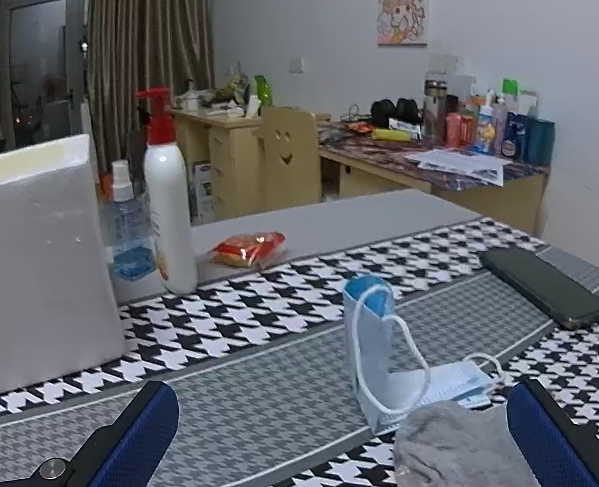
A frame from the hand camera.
[INFO] point <41, 382> → the blue face mask at <404, 373> length: 28.7 cm
[INFO] point <389, 387> → point <461, 322> length: 12.4 cm
[INFO] point <218, 273> → point <555, 117> length: 112.3 cm
[INFO] point <288, 112> → point <216, 181> length: 108.6 cm
[INFO] estimated depth of point <216, 181>: 218.8 cm
